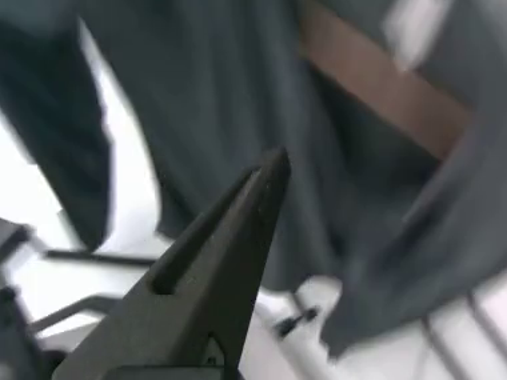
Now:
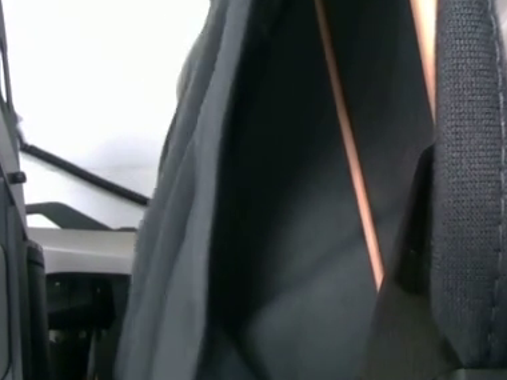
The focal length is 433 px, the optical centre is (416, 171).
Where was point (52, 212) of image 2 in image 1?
[92, 305]
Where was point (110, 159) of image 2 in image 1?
[131, 235]
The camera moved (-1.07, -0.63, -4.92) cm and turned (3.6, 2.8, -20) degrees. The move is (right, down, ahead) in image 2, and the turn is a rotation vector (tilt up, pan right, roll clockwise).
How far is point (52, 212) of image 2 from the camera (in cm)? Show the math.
Match in image 1: (92, 305)
Lens distortion: too large to triangulate
Depth by eye ≈ 73.7 cm
